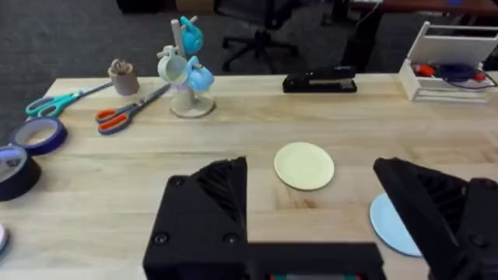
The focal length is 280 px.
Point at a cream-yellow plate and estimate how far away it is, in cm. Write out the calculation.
Position in the image: (303, 162)
Opposite edges: (275, 166), (334, 166)
Size in the image = 334 − 275 = 59 px
True size ≈ 11.3 cm
Depth = focal length × true size / size in the image = 280 × 11.3 / 59 = 53.6 cm
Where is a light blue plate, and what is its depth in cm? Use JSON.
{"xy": [387, 225], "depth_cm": 46.8}
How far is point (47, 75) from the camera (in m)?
2.31
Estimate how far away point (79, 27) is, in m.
2.89
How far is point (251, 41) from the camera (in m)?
2.43
